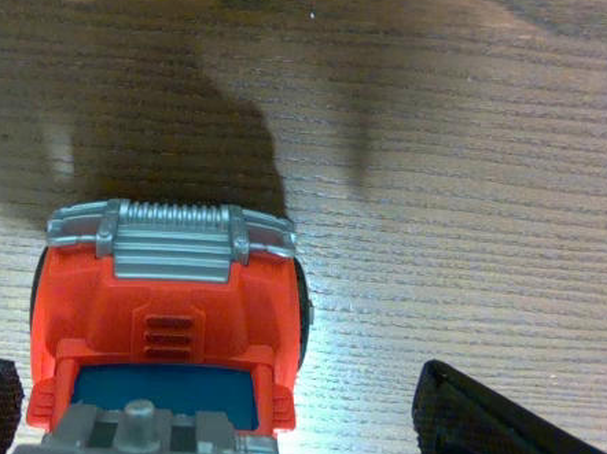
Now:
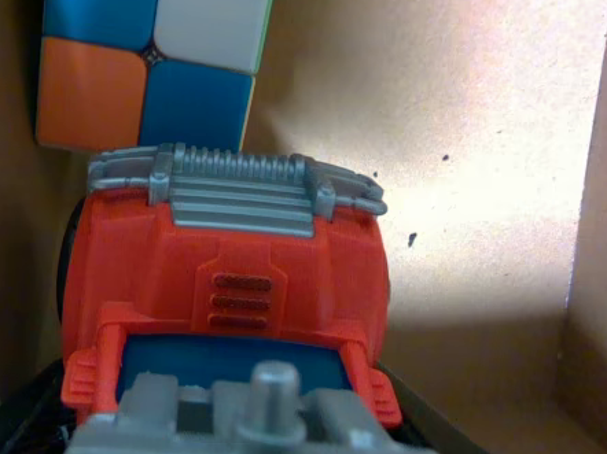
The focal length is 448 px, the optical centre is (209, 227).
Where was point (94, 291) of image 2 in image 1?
moved
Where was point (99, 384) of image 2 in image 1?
on the gripper
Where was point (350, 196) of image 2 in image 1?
moved
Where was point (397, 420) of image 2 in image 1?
on the gripper
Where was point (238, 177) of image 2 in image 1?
moved
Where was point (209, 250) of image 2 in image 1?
moved
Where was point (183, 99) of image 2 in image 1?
out of view
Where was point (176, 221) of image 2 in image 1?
moved
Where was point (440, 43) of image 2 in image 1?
out of view
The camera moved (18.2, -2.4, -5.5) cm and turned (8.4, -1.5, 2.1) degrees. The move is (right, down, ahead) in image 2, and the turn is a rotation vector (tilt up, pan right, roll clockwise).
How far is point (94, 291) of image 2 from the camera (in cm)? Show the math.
In image 1: it moved, so can't triangulate
Depth by eye ≈ 7.6 cm
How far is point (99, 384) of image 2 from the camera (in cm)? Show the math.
In image 1: it moves with the camera, so can't triangulate
Depth by eye ≈ 6.7 cm
